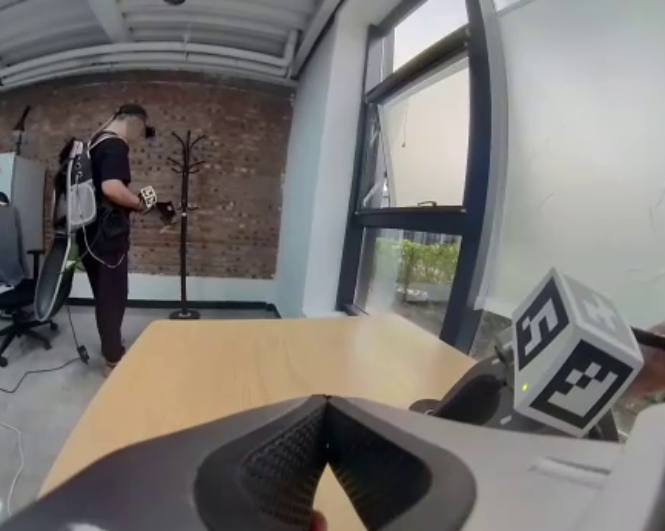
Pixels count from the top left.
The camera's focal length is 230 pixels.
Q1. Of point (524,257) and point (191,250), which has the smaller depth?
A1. point (524,257)

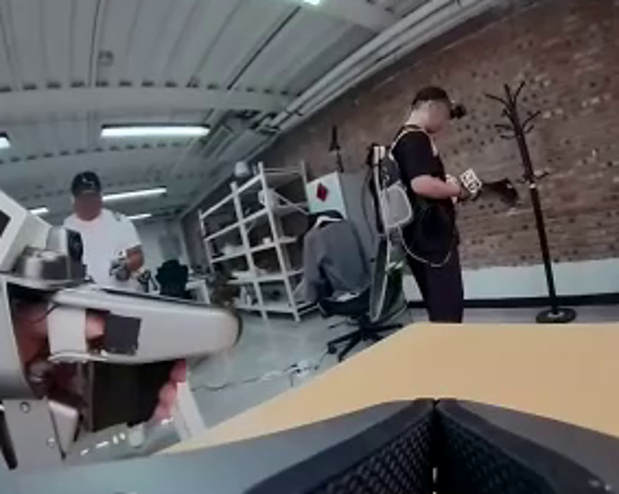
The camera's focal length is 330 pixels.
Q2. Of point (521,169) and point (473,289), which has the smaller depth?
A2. point (521,169)

